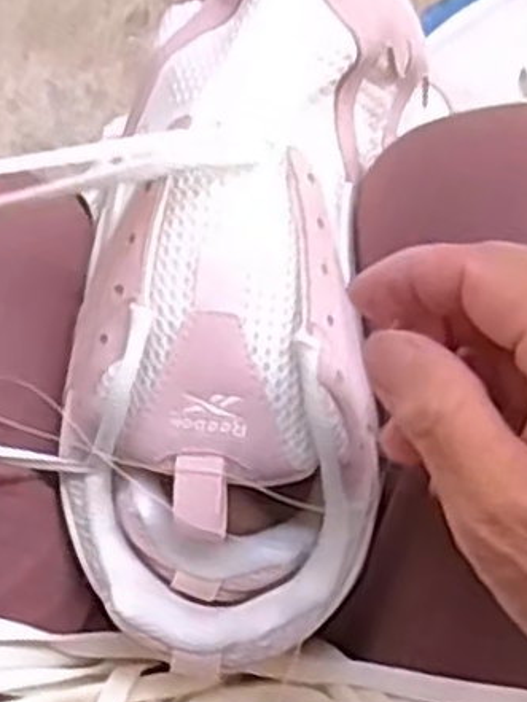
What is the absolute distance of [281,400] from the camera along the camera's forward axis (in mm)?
322

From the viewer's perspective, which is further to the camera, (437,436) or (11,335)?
(11,335)

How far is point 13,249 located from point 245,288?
8.3cm

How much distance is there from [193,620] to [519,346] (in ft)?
0.471

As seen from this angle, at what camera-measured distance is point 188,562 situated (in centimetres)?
33.8

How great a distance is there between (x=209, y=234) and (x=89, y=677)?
0.151 meters

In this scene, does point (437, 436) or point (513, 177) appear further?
point (513, 177)

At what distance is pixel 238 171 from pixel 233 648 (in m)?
0.150

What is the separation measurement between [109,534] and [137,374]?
0.183 feet

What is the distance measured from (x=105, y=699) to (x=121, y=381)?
107 millimetres

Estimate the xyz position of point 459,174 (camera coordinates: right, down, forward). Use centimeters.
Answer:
(6.3, -5.7, 34.6)

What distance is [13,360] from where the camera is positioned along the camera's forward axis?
0.344m

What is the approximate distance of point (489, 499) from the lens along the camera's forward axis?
0.768 ft

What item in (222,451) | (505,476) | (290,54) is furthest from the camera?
(290,54)

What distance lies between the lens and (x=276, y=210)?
0.337 meters

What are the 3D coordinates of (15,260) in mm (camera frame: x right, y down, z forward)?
(-83, -30, 348)

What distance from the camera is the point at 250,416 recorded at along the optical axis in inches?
12.58

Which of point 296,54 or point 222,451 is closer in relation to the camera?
point 222,451

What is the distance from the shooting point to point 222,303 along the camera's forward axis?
12.77 inches

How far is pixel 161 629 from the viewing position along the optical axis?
0.323 meters

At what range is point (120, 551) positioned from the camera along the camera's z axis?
0.339m

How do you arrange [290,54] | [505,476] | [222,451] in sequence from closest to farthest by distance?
[505,476]
[222,451]
[290,54]

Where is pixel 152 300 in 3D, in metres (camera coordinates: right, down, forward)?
(-0.034, -0.016, 0.323)
